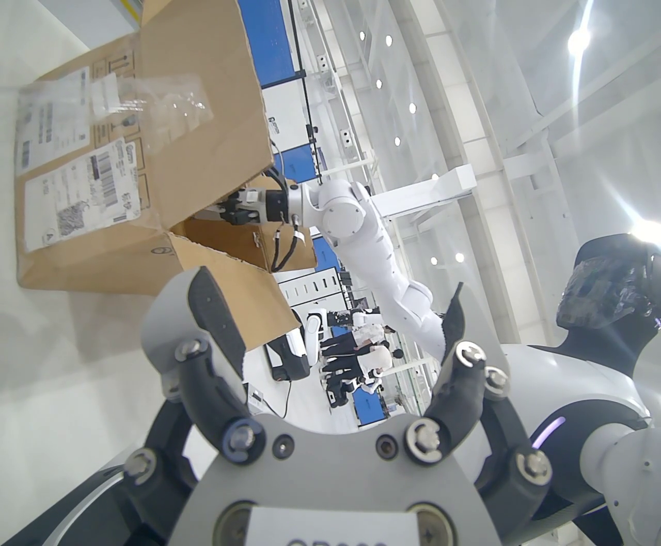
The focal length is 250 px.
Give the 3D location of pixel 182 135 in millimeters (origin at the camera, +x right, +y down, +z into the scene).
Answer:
(-133, -118, 204)

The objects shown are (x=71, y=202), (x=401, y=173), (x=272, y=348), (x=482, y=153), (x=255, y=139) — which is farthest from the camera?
(x=401, y=173)

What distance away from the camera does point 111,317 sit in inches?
11.72

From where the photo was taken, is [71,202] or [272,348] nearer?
[71,202]

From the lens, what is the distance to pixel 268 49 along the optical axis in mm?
2264

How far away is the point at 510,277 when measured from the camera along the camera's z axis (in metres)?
4.71

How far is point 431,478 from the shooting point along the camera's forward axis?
0.05 m

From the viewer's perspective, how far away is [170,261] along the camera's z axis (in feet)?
0.86

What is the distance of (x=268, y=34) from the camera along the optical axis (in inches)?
83.14

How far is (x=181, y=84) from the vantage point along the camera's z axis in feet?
0.68

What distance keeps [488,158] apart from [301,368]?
503.4cm

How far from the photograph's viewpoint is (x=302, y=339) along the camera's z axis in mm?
2535

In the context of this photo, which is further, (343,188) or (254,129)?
(343,188)

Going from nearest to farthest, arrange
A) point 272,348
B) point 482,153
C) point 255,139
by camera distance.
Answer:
1. point 255,139
2. point 272,348
3. point 482,153

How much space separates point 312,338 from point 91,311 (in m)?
2.31

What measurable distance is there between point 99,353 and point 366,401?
6.03 m

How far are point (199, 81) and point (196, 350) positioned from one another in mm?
238

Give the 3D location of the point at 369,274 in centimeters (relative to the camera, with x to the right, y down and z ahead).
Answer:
(6.6, 0.3, 51.0)

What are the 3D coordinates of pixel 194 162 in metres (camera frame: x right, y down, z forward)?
(-0.118, -0.091, 0.197)

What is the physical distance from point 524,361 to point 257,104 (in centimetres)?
52.9

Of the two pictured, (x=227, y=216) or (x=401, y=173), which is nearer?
(x=227, y=216)

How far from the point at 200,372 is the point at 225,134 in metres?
0.18

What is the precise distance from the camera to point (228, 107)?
0.614ft
